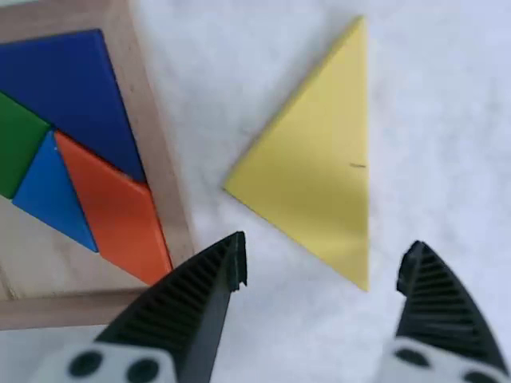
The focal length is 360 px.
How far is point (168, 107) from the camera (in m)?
0.119
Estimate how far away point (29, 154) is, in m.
0.120
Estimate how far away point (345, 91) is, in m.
0.108
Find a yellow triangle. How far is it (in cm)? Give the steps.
Pixel: (319, 184)
Opposite edges: (245, 153), (367, 153)
Span in the image = 367 - 245 = 122 px
True span ≈ 3.9 cm
Distance from the camera = focal length * true span / span in the image = 360 * 3.9 / 122 = 11.5 cm
